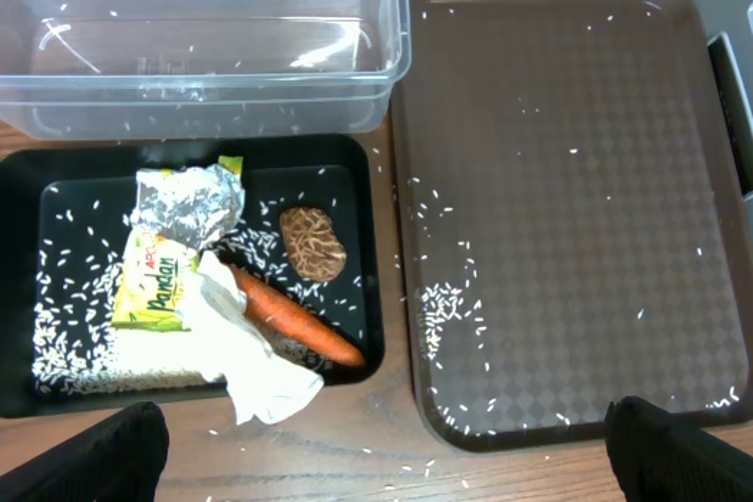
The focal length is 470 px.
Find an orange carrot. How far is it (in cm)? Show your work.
Pixel: (301, 319)
Endpoints: (242, 292), (362, 365)
Size in the image = sqrt((362 - 242)^2 + (365 - 292)^2) = 140 px
Real size: about 10.2 cm
Depth = focal length * real size / size in the image = 470 * 10.2 / 140 = 34.2 cm
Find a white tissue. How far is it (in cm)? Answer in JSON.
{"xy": [247, 366], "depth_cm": 29.4}
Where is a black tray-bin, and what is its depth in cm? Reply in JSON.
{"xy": [12, 287], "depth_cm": 33.5}
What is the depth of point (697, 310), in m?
0.39
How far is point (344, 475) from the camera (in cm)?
34.7
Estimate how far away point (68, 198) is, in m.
0.37
